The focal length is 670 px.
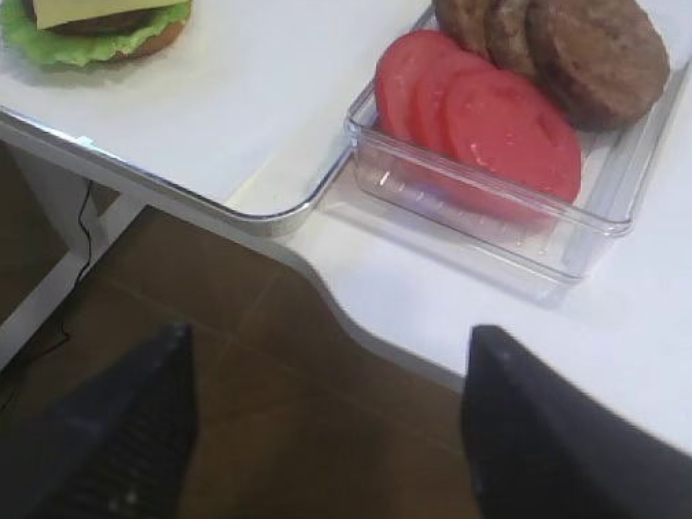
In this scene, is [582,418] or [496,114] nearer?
[582,418]

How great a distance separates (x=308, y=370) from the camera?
1136mm

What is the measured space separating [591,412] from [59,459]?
2.66 inches

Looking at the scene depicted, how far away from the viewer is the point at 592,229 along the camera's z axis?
0.279 meters

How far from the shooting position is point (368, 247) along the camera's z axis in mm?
328

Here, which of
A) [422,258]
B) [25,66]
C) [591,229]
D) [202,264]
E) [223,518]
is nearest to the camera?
[591,229]

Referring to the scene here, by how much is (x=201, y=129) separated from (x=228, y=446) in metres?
0.792

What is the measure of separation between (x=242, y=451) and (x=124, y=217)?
499 mm

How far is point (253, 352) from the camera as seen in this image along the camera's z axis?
115.1cm

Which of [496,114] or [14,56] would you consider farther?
[14,56]

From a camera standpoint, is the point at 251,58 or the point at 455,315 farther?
the point at 251,58

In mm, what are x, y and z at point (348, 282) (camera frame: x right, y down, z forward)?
(1, 11, 317)

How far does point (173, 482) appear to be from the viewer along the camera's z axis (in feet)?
0.384

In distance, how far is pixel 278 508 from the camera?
3.330 feet

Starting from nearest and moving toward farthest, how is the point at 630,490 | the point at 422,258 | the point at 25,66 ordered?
the point at 630,490
the point at 422,258
the point at 25,66

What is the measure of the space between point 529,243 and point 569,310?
1.53 inches

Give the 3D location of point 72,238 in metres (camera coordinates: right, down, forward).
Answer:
(-0.478, -0.037, 1.164)

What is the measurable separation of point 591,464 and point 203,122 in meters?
0.327

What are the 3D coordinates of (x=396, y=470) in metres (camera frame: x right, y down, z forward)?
(0.077, 0.324, 1.050)

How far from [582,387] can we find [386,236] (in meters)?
0.240

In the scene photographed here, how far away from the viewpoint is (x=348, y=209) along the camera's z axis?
1.120 ft

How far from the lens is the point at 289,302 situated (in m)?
1.206

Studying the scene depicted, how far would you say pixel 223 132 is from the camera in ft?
1.209
